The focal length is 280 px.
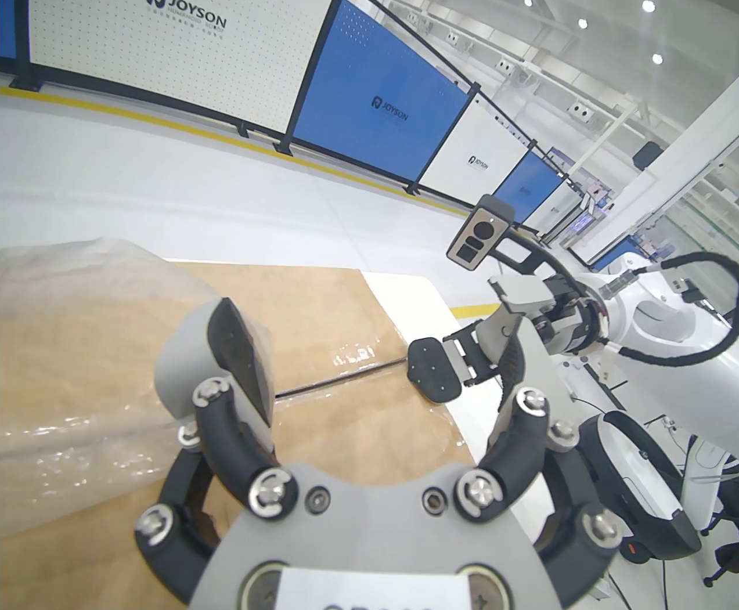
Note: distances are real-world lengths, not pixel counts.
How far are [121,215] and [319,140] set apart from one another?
5.283 feet

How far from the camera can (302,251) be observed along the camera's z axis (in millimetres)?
1536

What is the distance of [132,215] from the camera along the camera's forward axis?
1.13 m

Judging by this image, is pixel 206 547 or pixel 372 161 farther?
pixel 372 161

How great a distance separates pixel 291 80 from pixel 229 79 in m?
0.40

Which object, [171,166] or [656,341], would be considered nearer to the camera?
[656,341]

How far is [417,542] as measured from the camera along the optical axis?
53 millimetres

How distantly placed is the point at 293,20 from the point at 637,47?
5950mm

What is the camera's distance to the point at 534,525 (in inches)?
15.71

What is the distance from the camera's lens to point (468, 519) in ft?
0.18

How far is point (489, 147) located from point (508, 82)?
3.41 m

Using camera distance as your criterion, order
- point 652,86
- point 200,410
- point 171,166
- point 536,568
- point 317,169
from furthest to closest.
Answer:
point 652,86
point 317,169
point 171,166
point 200,410
point 536,568

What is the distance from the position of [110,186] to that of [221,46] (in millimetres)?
1100

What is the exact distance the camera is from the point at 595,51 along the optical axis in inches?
168.41

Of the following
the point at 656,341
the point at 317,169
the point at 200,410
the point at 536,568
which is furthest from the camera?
the point at 317,169

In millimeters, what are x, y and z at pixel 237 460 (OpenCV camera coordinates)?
(-32, 38, 66)

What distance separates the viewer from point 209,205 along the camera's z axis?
54.87 inches

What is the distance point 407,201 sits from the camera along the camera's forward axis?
2.80 m

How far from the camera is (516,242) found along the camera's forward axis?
0.26 meters

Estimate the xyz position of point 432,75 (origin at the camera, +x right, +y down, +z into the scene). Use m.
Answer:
(0.496, -1.844, 2.131)

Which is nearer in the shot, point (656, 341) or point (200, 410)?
point (200, 410)

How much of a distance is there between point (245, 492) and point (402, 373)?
0.611ft

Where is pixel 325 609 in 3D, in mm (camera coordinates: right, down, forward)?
(-8, 52, 44)
